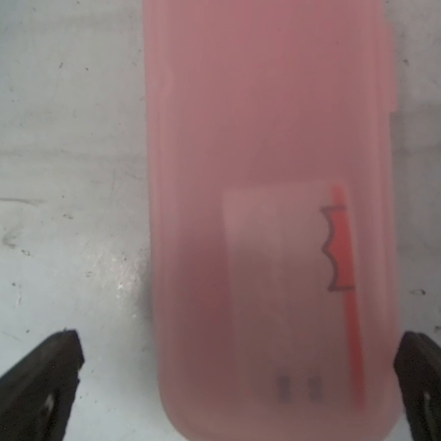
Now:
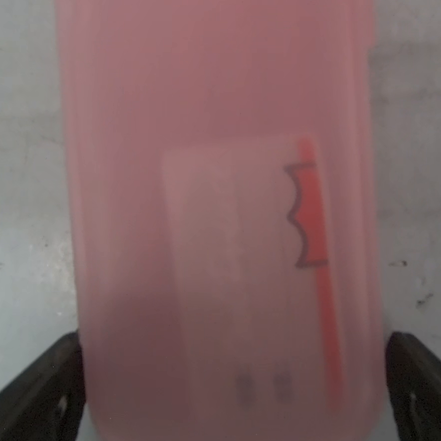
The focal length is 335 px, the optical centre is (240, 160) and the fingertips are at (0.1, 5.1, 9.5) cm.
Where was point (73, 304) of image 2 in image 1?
[146, 309]
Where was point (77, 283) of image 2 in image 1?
[151, 292]
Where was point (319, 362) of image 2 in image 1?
[345, 371]
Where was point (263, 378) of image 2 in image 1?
[299, 380]
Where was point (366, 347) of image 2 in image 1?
[387, 362]
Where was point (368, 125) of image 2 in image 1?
[392, 173]
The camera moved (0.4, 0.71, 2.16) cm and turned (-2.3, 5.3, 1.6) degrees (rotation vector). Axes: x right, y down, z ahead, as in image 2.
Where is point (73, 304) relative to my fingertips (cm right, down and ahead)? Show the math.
Match in image 1: (146, 309)
Lens distortion: small
Corrected for the turn = (146, 309) rotated by (2.3, -5.3, -1.6) degrees = (118, 300)
Parallax in x = 118 − 73 = 45 px
Pixels from centre = 118 − 240 = -122 px
Depth = (focal length × move right − pixels from centre × move ahead) ÷ parallax = (335 × 0.4 − (-122) × 2.16) ÷ 45 = (134 − (-263.52)) ÷ 45 = 397.52 ÷ 45 = 8.8 cm
Right of the camera ≈ -4.4 cm
Down from the camera ≈ 3.5 cm
Offset = (right, down, depth) − fingertips = (-4.4, 3.5, 8.8) − (0.1, 5.1, 9.5) = (-4.5, -1.6, -0.7) cm
Between the fingers? maybe
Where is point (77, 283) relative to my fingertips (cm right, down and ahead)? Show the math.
Match in image 1: (151, 292)
Lens distortion: small
Corrected for the turn = (151, 292) rotated by (2.3, -5.3, -1.6) degrees = (122, 283)
Parallax in x = 122 − 77 = 45 px
Pixels from centre = 122 − 240 = -118 px
Depth = (focal length × move right − pixels from centre × move ahead) ÷ parallax = (335 × 0.4 − (-118) × 2.16) ÷ 45 = (134 − (-254.88)) ÷ 45 = 388.88 ÷ 45 = 8.6 cm
Right of the camera ≈ -4.2 cm
Down from the camera ≈ 3.0 cm
Offset = (right, down, depth) − fingertips = (-4.2, 3.0, 8.6) − (0.1, 5.1, 9.5) = (-4.3, -2.1, -0.9) cm
Between the fingers? no
